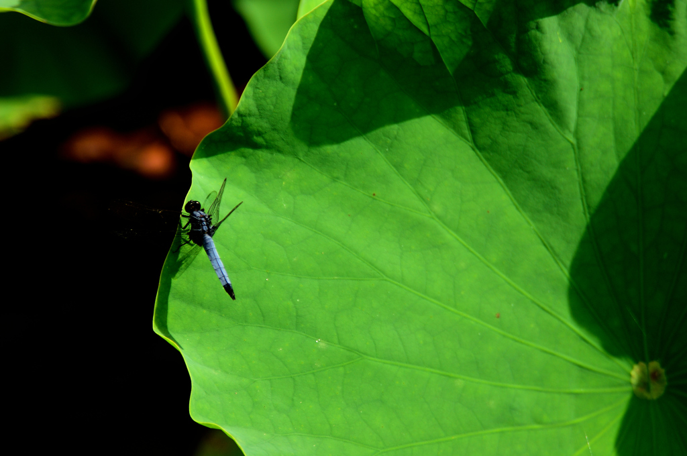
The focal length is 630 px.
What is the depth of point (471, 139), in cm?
29.7
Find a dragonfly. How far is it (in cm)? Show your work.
Pixel: (190, 229)
Endpoints: (118, 202), (235, 295)
Apparent span = √((235 − 118)² + (295 − 202)²) = 149 px
True span ≈ 6.8 cm
Depth = focal length × true span ÷ apparent span = 630 × 6.8 ÷ 149 = 28.8 cm
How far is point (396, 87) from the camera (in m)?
0.293
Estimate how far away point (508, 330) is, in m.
0.298
